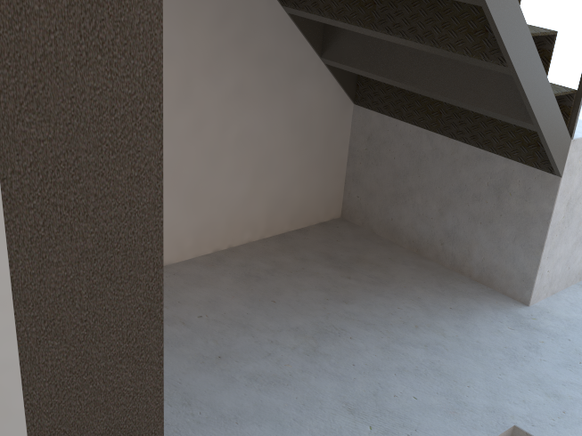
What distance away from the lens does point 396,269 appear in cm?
352

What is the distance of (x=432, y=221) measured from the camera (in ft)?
11.8

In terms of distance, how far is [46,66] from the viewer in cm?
133

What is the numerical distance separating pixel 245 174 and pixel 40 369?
2.08 m

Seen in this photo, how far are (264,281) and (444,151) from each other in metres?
0.98

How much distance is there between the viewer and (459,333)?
3022 mm

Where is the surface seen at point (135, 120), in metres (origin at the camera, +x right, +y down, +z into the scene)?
(-0.28, -0.17, 1.47)

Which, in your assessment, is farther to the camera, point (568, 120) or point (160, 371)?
point (568, 120)

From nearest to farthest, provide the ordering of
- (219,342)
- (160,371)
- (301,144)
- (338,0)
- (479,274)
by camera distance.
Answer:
(160,371), (219,342), (338,0), (479,274), (301,144)

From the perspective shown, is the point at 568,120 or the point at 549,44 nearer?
the point at 549,44

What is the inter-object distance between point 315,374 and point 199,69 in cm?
128

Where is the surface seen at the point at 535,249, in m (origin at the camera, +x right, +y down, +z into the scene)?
(1.01, 0.13, 3.21)

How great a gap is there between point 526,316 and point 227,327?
124 centimetres

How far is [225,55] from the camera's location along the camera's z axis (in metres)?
3.24

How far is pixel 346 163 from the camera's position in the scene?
12.9 feet

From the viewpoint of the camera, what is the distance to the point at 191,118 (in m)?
3.22

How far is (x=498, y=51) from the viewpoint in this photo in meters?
2.59

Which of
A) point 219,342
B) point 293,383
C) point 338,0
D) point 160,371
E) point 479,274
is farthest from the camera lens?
point 479,274

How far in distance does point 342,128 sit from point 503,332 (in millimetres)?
1315

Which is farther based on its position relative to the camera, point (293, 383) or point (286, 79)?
point (286, 79)

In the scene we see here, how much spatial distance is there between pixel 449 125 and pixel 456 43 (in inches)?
29.4

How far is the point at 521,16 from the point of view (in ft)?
8.18

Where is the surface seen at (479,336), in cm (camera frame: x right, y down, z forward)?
(74, 46, 301)
